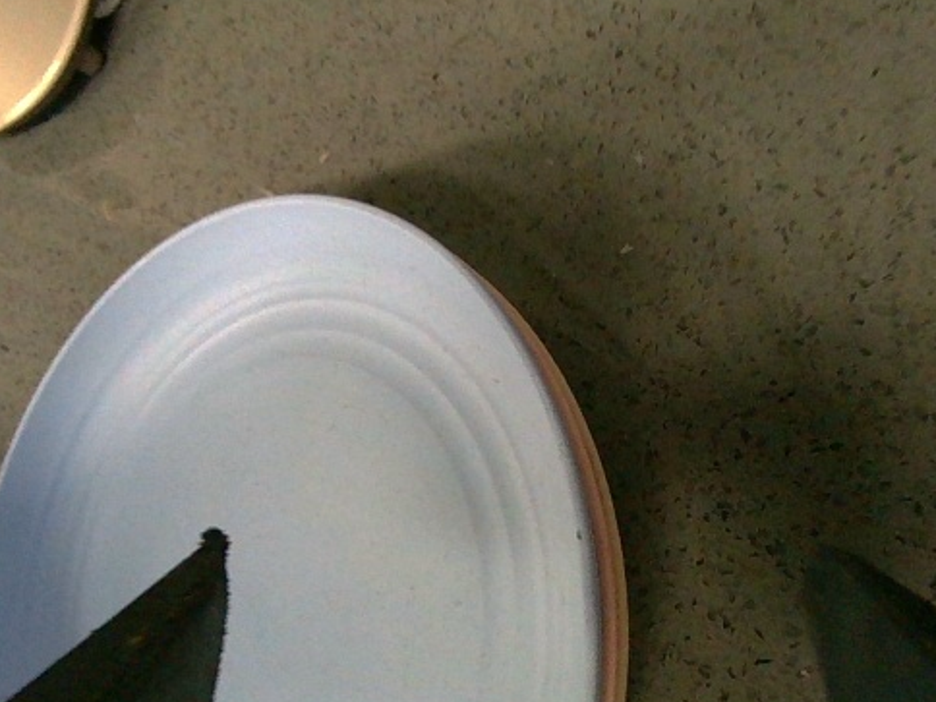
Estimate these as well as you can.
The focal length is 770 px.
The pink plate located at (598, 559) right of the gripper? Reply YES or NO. YES
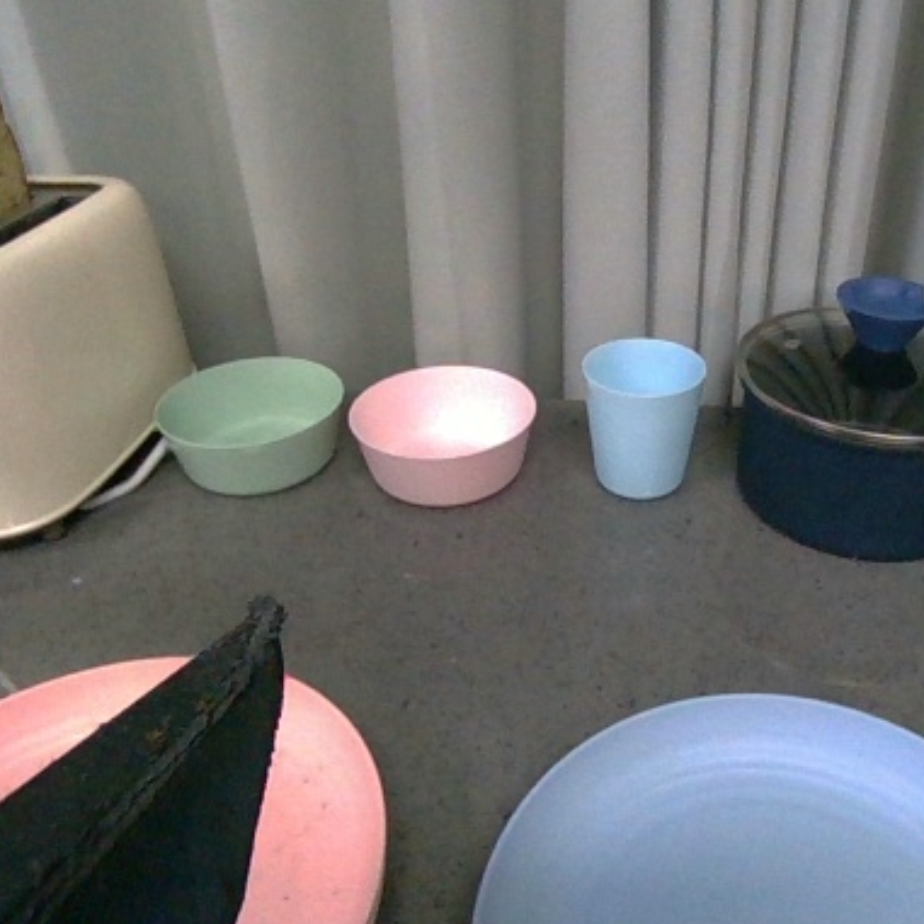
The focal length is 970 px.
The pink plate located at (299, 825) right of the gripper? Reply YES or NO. NO
